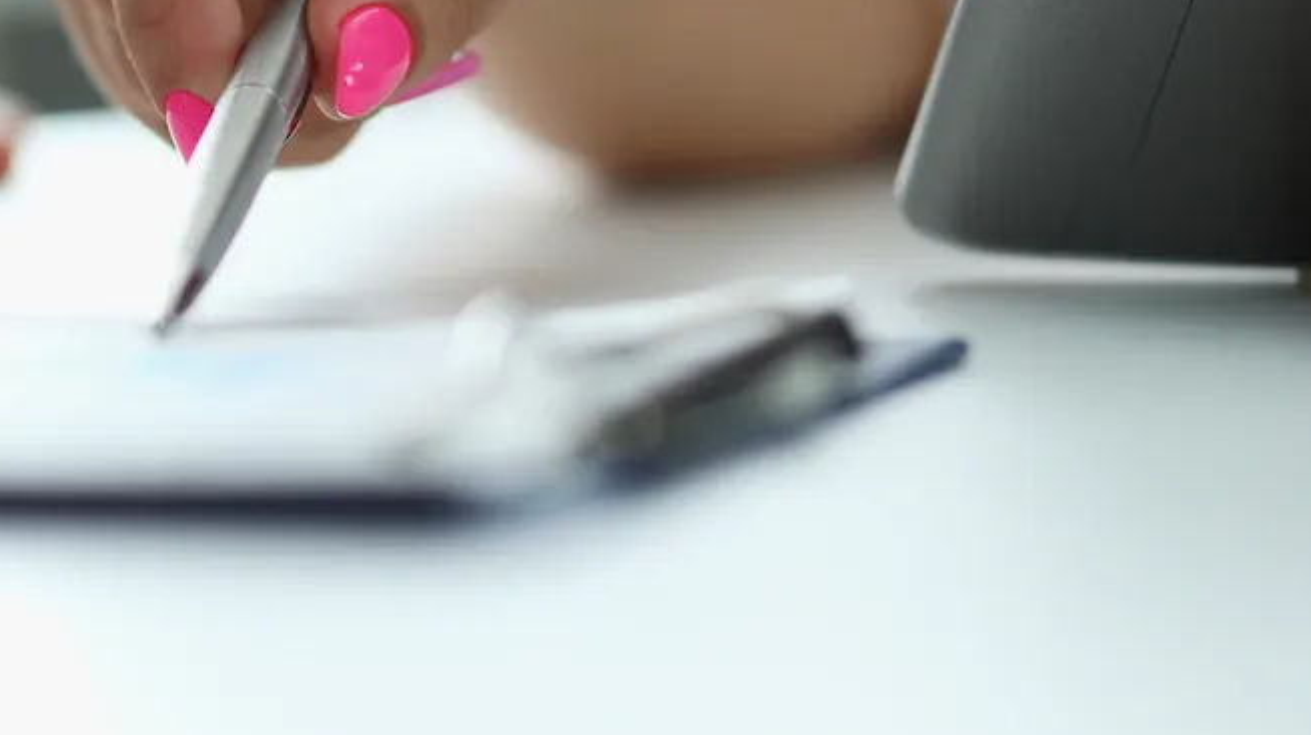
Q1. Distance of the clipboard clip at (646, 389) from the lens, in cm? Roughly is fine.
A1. 61 cm

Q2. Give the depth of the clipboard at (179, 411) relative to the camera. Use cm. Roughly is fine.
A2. 61 cm

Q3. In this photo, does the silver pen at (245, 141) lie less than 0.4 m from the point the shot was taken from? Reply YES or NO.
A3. NO

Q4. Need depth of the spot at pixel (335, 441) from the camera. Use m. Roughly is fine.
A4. 0.59 m

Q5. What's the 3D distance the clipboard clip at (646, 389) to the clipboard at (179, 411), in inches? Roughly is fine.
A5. 3 in

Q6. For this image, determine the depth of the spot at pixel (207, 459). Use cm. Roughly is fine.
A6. 59 cm

